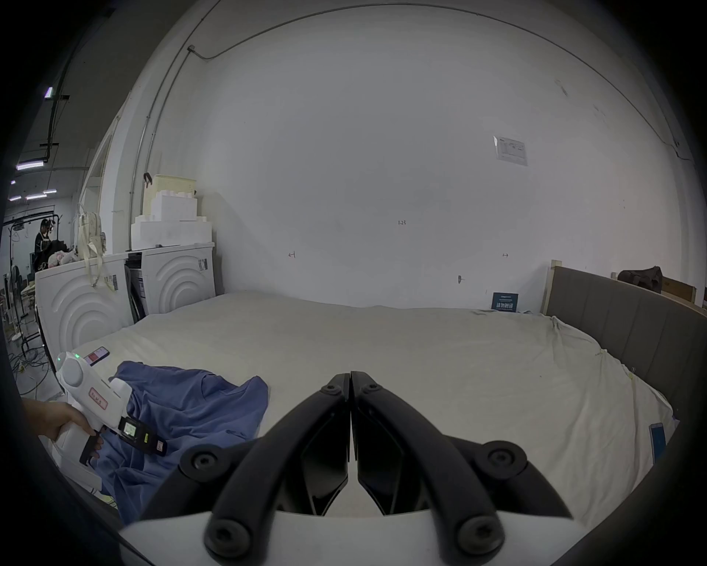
Find the depth of the spot at 220,377.
(A) 836 millimeters (B) 411 millimeters (C) 586 millimeters
B
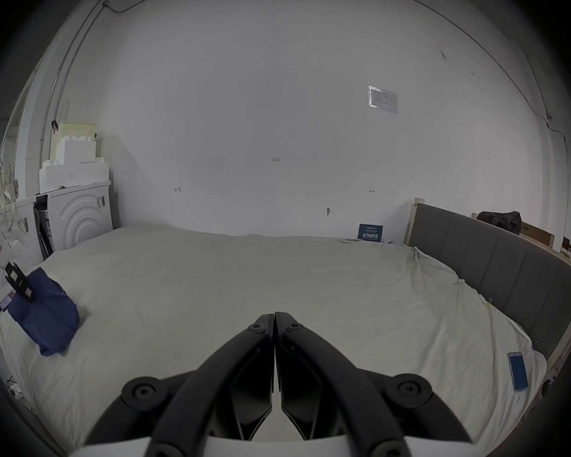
Find the depth of the spot at 282,135.
(A) 1017 millimeters (B) 1469 millimeters
A
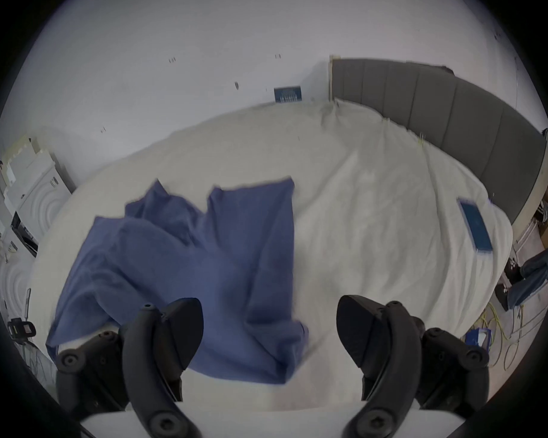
Find the depth of the spot at 283,253.
(A) 238 millimeters (B) 139 millimeters
A
